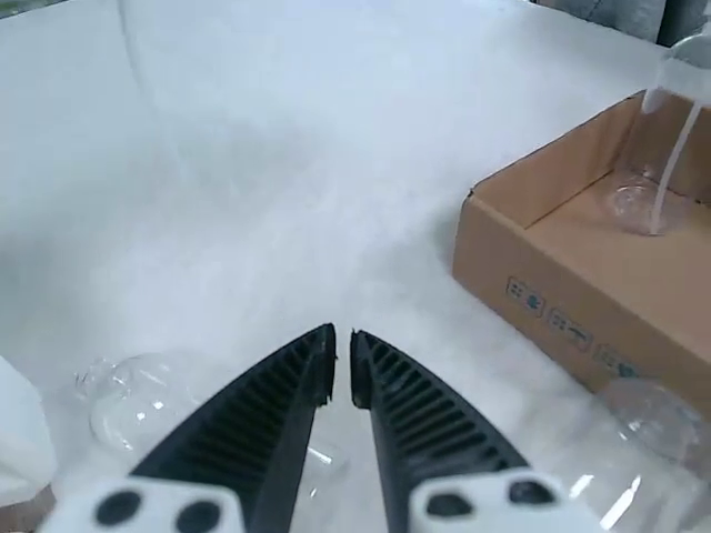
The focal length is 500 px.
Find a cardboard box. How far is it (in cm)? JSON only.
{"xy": [613, 302], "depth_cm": 19.7}
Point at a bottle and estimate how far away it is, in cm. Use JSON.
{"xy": [660, 172], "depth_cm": 32.5}
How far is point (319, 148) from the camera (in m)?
0.352
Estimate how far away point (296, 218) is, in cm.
30.5
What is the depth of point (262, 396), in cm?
10.4
